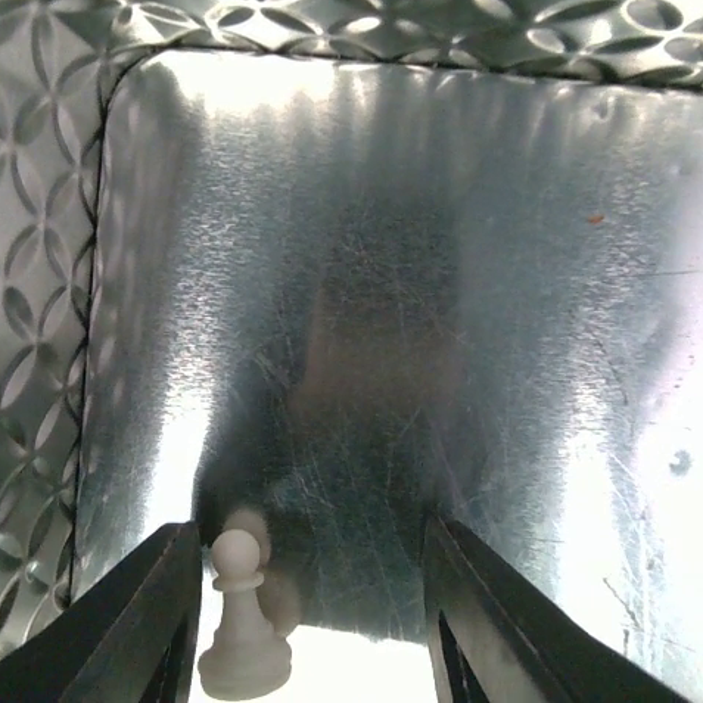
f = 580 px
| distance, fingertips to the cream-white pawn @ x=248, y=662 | 0.018 m. |
